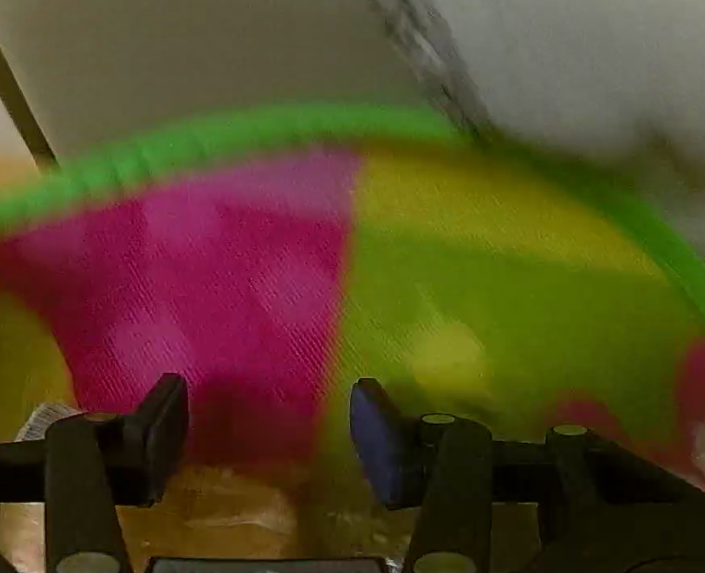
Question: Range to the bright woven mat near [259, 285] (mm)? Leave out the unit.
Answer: 173

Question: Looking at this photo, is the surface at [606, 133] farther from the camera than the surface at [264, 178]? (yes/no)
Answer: No

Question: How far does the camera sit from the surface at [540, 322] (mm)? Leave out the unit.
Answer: 178

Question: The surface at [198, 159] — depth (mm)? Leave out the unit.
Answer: 173

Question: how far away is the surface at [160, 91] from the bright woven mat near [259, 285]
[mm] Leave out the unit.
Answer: 63

